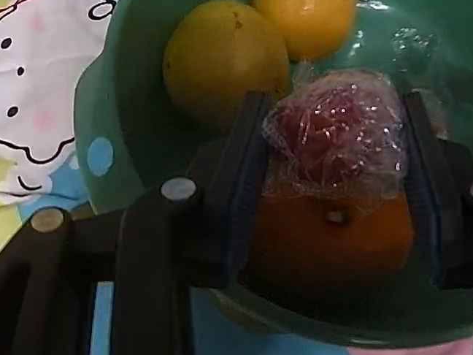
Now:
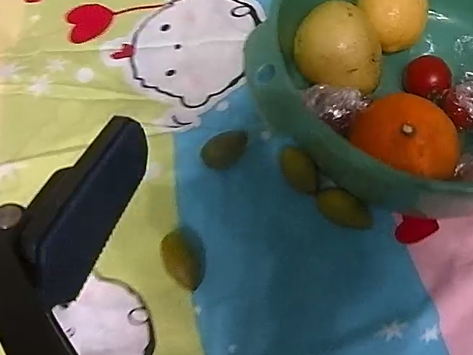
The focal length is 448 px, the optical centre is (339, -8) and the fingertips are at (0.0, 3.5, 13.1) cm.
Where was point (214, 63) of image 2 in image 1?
[67, 93]
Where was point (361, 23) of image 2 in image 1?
[256, 34]
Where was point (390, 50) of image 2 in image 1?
[304, 59]
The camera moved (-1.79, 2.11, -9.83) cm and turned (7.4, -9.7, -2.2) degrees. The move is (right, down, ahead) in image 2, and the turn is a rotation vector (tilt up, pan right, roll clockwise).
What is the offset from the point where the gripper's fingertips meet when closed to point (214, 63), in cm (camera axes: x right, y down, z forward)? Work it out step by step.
Same point in image 1: (67, 93)
Lens distortion: too large to triangulate
Depth by eye ~ 29.7 cm
Right of the camera ~ -8.5 cm
Down from the camera ~ 4.9 cm
Offset = (right, down, depth) - fingertips = (-8.5, 4.9, 29.7) - (0.0, 3.5, 13.1) = (-8.5, 1.4, 16.6) cm
Between the fingers? no
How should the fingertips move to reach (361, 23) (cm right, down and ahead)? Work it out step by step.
Same point in image 1: (256, 34)
Lens distortion: small
Without the rotation = (256, 34) rotated by (-7.4, 9.7, 2.2) degrees = (329, 90)
Shift in y = 90 - 23 = 67 px
Pixels from centre = 90 - (-8) = 98 px
Depth = (focal length * move down - pixels from centre * move ahead) / shift = (448 * 2.11 - 98 * (-9.83)) / 67 = (945.28 - (-963.34)) / 67 = 1908.62 / 67 = 28.5 cm
Right of the camera = (x - centre x) * depth / focal length = (361 - 339) * 28.5 / 448 = 1.4 cm
Down from the camera = (y - centre y) * depth / focal length = (23 - (-8)) * 28.5 / 448 = 2.0 cm
Offset = (right, down, depth) - fingertips = (1.4, 2.0, 28.5) - (0.0, 3.5, 13.1) = (1.4, -1.5, 15.4) cm
Between the fingers? no
